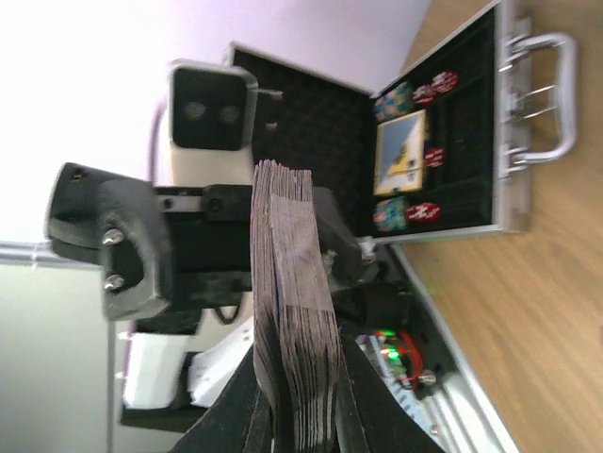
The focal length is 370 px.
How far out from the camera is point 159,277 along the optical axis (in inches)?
4.78

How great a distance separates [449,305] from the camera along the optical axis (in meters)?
0.375

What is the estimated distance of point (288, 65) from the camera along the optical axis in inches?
17.34

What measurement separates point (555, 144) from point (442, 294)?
177 millimetres

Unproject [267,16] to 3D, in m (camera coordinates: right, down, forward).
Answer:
(-0.047, -0.280, 0.484)

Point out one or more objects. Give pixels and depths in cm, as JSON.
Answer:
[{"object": "black case", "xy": [462, 132], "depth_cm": 37.4}]

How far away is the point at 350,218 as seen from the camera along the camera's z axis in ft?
1.597

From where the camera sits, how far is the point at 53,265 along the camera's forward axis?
0.645 metres

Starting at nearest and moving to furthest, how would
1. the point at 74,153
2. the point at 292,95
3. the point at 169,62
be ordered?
1. the point at 292,95
2. the point at 169,62
3. the point at 74,153

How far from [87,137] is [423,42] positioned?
1.599 ft

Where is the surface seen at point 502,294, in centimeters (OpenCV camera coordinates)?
(17.2, 5.8, 31.6)

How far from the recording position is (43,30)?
0.445m

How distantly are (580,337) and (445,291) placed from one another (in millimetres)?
138

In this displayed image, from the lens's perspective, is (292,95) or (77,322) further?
(77,322)

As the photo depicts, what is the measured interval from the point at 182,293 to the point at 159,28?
1.365 feet

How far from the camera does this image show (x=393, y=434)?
5.3cm

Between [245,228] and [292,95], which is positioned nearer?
[245,228]

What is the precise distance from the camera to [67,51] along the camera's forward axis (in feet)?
1.520
